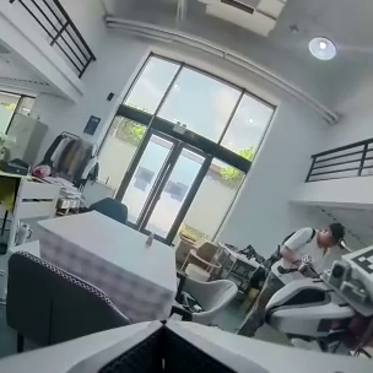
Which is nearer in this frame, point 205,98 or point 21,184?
point 21,184

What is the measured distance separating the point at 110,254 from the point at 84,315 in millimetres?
401

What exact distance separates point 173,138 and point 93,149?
189.1cm

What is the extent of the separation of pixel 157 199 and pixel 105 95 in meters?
2.939

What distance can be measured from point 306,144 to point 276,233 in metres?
2.411

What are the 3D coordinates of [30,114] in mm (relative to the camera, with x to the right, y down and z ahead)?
(-4225, -2277, 4190)

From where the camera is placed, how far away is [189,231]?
4.336 m

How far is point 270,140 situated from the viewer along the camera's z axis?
14.701 feet

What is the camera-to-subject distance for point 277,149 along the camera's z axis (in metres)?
4.457

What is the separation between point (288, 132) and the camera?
4.531m

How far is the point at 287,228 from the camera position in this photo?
4173 millimetres

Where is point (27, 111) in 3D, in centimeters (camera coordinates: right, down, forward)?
(-444.3, -247.9, 429.8)

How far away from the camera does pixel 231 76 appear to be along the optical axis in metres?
4.712

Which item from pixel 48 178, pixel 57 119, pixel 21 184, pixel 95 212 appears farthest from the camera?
pixel 57 119

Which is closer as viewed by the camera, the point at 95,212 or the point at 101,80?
the point at 95,212

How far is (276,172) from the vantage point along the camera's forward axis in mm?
4370

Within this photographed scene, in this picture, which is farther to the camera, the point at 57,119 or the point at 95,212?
the point at 57,119

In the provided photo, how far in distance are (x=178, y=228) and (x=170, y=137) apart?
2.245m

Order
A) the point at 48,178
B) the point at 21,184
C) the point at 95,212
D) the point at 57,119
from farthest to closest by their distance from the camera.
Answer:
the point at 57,119, the point at 48,178, the point at 95,212, the point at 21,184

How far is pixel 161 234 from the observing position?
169.27 inches

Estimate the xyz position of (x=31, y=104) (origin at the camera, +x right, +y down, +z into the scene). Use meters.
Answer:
(-4.320, -2.645, 4.315)

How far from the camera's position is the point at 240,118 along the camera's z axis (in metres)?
4.727

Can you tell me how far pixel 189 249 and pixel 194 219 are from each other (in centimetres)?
112.5
